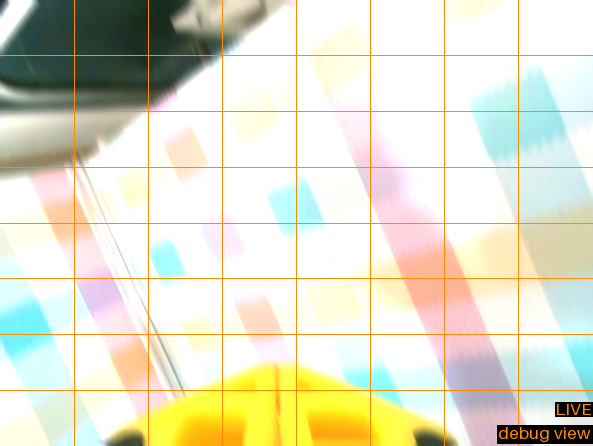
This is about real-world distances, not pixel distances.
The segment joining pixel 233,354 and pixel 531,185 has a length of 25 inches.
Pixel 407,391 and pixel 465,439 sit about 4 inches from each other.
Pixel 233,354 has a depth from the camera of 35 inches.
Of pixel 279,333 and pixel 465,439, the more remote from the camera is pixel 279,333.
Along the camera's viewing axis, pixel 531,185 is 22 inches out.
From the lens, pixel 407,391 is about 28 inches away.
